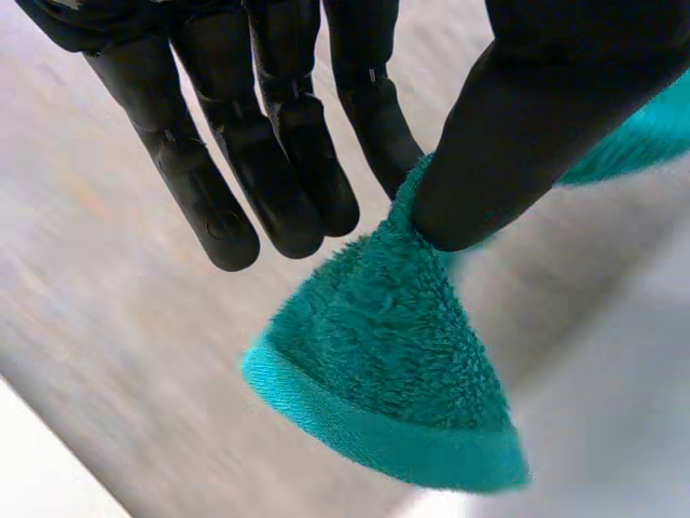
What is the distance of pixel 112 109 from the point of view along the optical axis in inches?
17.55

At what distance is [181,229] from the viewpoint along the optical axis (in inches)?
17.55

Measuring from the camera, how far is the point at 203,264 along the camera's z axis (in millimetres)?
445
